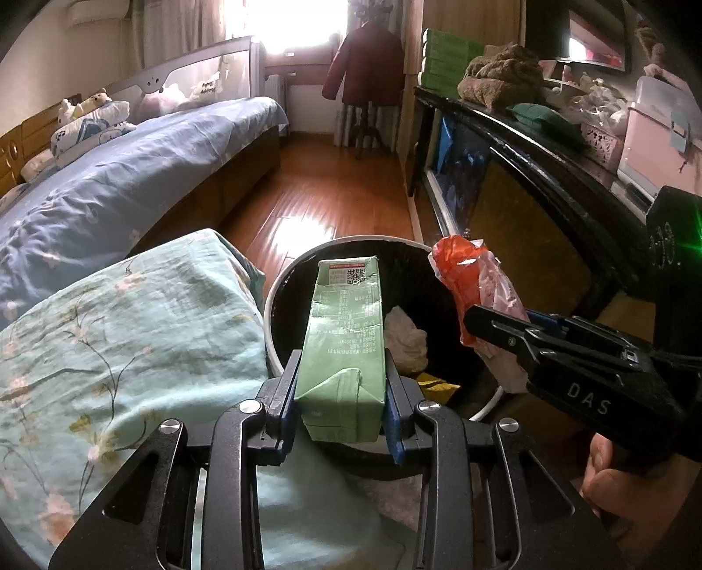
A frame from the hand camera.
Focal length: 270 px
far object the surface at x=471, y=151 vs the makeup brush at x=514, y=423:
Not visible.
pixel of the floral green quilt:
x=110, y=342
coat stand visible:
Yes.
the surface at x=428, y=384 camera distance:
0.207m.
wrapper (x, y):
x=474, y=281
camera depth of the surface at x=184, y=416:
0.161m.
